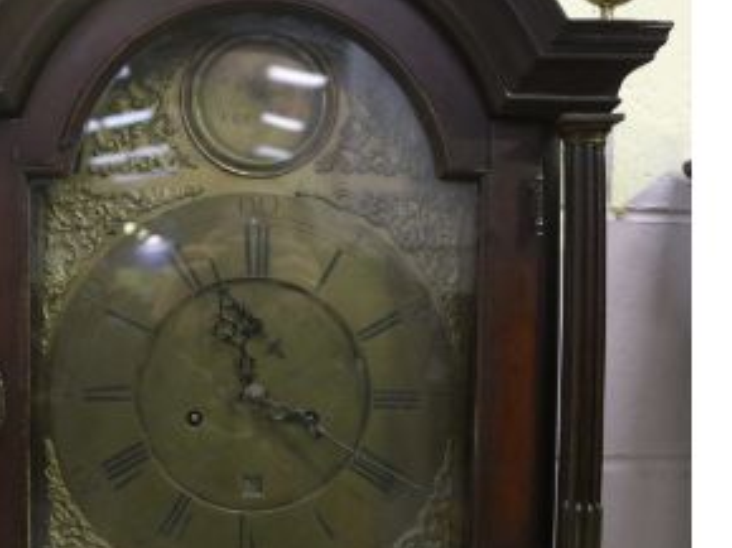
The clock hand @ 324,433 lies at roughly 0.640 m from the camera.
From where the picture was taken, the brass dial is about 0.635 m away.
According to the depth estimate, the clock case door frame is 0.633 m from the camera.
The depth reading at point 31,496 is 0.639 m.
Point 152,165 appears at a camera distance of 0.641 m.
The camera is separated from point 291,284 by 0.640 m.
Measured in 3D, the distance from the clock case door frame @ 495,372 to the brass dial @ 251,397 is 0.171 m.
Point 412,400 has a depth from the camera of 0.645 m.
